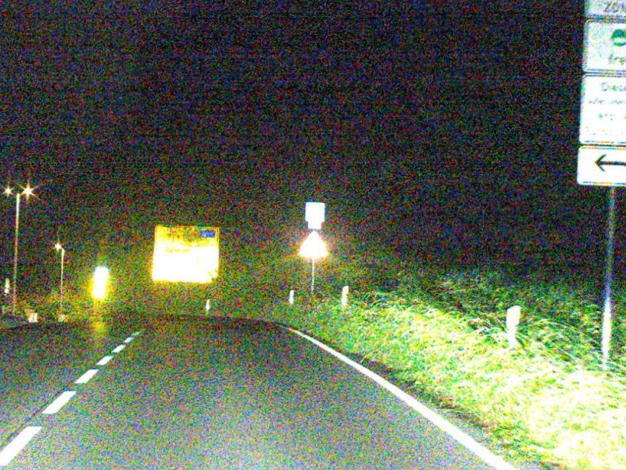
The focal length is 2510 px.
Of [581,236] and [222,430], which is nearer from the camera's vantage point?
[222,430]

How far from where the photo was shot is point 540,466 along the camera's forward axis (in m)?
18.0

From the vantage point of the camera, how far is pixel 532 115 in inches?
1162

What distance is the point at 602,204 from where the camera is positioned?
88.6ft

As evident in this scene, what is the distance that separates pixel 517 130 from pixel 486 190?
3584 mm

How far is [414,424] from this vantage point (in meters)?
22.1

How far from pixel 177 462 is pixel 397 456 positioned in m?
1.75

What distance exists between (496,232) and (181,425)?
1296cm

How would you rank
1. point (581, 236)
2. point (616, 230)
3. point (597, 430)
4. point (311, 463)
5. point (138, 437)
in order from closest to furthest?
point (597, 430)
point (311, 463)
point (138, 437)
point (581, 236)
point (616, 230)

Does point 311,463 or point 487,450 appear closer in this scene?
point 311,463

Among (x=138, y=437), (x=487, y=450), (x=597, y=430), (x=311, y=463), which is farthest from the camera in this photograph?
(x=138, y=437)

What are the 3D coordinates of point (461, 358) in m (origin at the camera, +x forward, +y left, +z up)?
(25.44, -1.51, -1.24)

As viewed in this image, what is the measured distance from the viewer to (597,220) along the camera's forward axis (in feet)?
92.4

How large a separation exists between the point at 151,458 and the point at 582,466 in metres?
3.20

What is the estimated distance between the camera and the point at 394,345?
1477 inches

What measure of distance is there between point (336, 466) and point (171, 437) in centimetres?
299

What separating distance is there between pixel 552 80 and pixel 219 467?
10.8 meters

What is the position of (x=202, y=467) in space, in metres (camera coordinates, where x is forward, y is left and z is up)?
(17.89, 0.79, -1.65)

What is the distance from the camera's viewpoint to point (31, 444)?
19.8 m

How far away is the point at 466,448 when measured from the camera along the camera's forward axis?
19.7 metres

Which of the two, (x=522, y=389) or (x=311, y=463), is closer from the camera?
(x=311, y=463)

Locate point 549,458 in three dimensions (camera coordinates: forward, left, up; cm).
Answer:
(1863, -176, -165)

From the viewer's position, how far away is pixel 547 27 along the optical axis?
32156 millimetres
